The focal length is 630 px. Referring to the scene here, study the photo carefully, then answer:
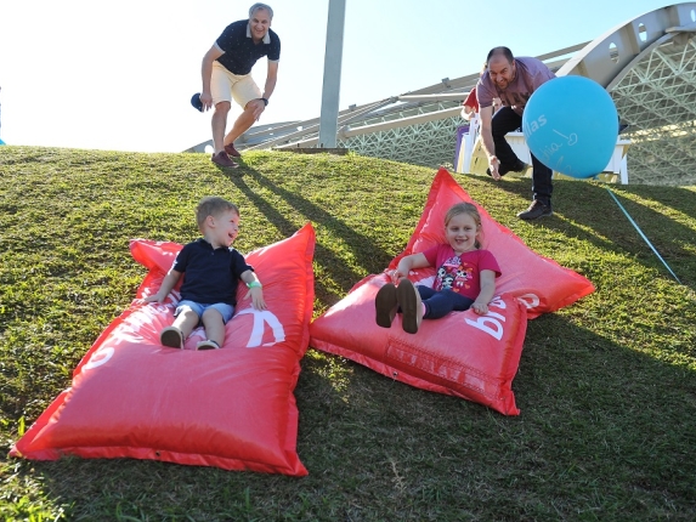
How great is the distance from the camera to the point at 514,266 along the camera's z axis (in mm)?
4151

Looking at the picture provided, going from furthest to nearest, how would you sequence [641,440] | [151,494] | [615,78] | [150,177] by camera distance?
[615,78]
[150,177]
[641,440]
[151,494]

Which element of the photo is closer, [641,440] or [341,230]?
[641,440]

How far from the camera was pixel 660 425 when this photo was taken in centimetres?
317

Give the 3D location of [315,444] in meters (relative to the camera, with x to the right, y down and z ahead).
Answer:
(-0.15, 0.84, 2.87)

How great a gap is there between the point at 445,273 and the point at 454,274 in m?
0.07

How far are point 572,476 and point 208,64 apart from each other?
17.8 ft

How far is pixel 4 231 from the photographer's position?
5011 millimetres

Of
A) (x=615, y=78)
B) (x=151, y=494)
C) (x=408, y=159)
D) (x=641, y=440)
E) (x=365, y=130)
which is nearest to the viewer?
(x=151, y=494)

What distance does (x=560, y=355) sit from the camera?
380 centimetres

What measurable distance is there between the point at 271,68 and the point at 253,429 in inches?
200

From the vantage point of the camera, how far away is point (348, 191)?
6.77 m

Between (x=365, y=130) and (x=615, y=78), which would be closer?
(x=615, y=78)

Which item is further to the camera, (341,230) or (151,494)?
(341,230)

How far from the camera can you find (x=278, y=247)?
13.2ft

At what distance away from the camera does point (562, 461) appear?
287 centimetres

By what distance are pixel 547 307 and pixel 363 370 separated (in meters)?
1.37

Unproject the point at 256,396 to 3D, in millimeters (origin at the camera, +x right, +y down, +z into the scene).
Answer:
(-404, 600, 2761)

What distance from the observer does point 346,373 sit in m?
3.49

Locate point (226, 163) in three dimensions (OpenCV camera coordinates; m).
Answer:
(-1.43, -1.15, 7.34)

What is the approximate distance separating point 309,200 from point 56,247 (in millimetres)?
2478

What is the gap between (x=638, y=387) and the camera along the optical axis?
11.5ft

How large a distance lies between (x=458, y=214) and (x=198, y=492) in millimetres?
2442
